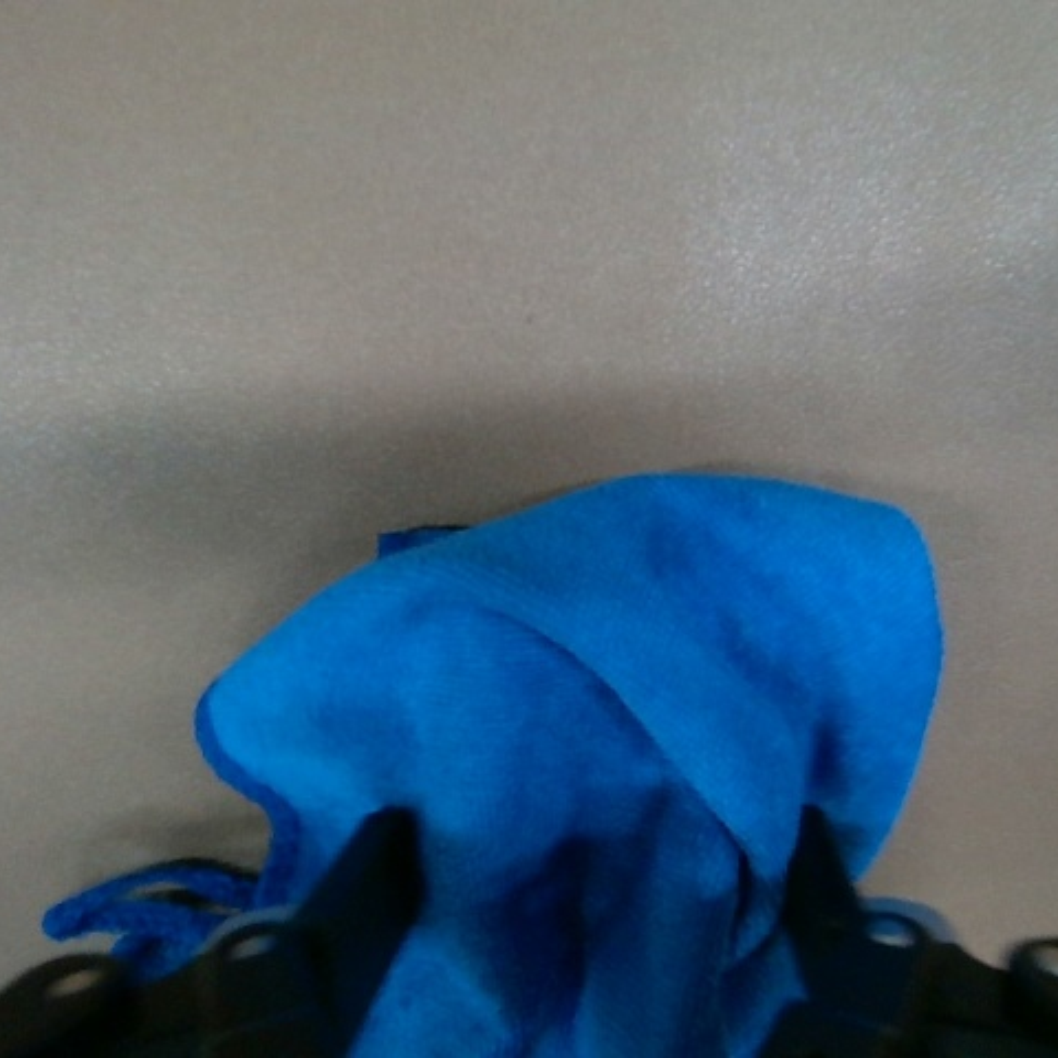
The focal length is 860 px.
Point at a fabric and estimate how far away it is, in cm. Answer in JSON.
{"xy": [609, 684], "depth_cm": 12.6}
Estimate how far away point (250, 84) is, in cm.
12.8
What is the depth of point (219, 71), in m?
0.127
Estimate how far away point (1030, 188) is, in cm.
13.4
